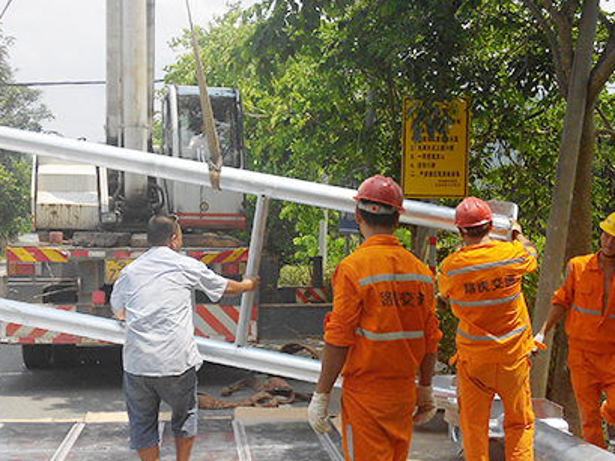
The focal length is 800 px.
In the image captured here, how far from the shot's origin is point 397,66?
787cm

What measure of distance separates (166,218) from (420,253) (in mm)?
4237

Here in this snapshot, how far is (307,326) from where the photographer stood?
8.85 m

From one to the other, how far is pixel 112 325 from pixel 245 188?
4.13 feet

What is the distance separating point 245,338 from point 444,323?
5.21 metres

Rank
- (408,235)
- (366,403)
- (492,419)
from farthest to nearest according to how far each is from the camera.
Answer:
1. (408,235)
2. (492,419)
3. (366,403)

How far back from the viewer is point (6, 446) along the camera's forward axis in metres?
5.90

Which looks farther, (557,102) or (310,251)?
(310,251)

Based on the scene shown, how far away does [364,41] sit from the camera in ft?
27.3

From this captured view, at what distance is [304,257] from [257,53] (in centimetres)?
1491

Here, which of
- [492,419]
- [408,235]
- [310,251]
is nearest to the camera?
[492,419]

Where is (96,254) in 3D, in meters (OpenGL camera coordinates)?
(-2.20, -0.25, -8.28)

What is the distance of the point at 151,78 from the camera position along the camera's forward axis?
803cm

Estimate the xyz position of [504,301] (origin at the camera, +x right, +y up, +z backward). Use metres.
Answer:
(1.16, -0.42, -4.69)

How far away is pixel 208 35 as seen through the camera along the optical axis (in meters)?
27.4

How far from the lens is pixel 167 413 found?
730 cm

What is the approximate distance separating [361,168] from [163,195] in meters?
2.49

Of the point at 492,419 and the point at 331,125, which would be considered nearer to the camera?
the point at 492,419

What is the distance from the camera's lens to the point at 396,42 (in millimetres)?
7563

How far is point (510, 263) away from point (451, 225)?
1.34ft

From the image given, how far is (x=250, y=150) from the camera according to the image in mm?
17039

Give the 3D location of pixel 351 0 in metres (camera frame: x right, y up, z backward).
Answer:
(0.44, 2.32, -8.16)

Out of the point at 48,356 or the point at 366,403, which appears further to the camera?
the point at 48,356
